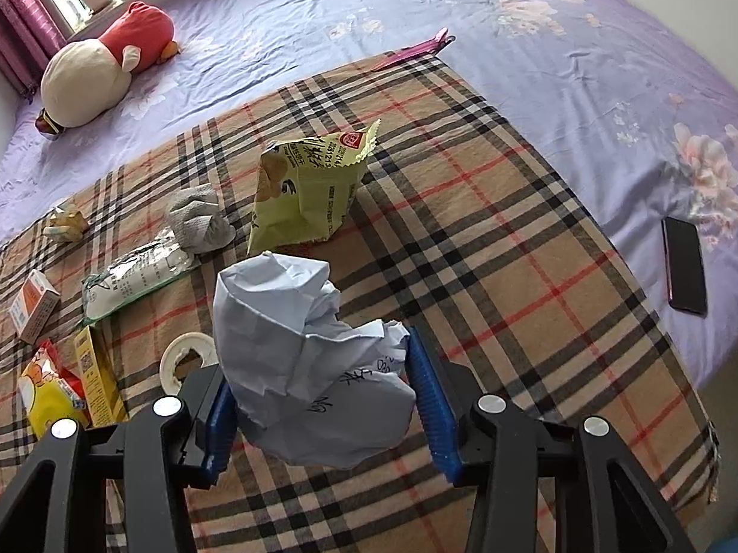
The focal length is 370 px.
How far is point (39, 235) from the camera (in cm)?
30.2
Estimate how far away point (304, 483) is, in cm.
13.6
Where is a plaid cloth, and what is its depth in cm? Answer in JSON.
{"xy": [464, 240], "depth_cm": 18.2}
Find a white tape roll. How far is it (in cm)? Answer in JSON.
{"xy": [201, 343], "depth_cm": 17.4}
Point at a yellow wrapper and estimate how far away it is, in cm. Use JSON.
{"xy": [307, 181], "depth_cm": 17.7}
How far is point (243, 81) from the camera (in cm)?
78.5
